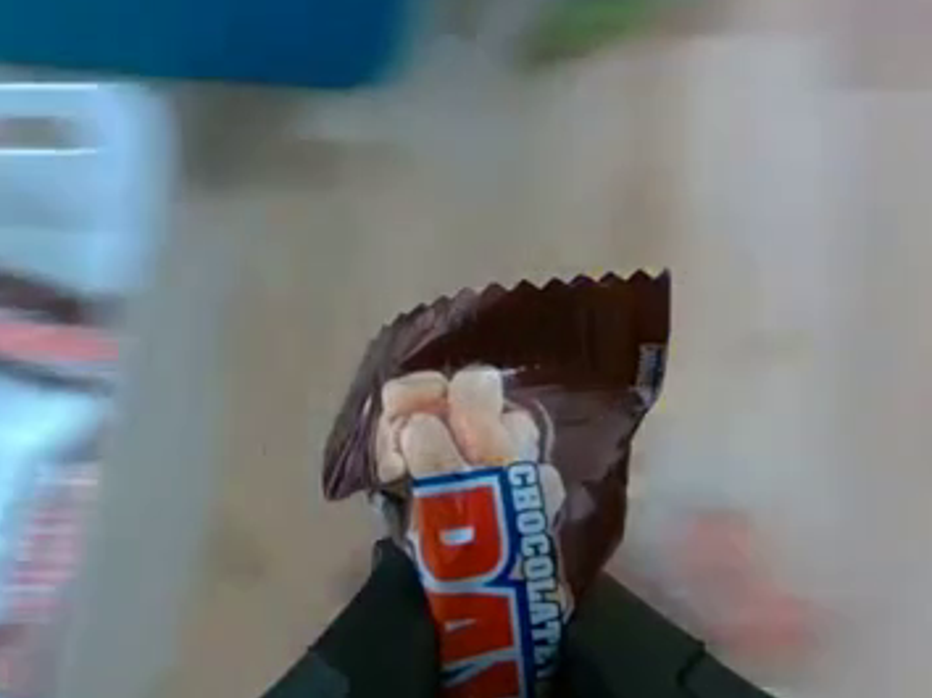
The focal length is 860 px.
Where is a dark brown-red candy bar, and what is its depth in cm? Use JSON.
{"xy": [3, 320], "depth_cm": 31.2}
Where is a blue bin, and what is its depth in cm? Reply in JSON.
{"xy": [272, 17], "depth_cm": 27.7}
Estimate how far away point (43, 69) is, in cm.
34.4
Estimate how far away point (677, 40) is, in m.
0.29
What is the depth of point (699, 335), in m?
0.27
